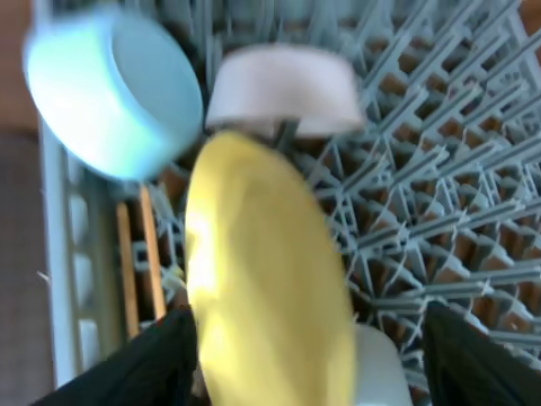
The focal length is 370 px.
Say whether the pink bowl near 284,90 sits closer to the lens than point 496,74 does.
Yes.
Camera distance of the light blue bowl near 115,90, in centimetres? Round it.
22 cm.
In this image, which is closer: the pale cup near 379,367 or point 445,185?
The pale cup near 379,367.
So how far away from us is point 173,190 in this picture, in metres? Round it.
0.31 m.
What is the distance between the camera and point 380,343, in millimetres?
259 mm.
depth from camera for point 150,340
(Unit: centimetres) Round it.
8 cm.
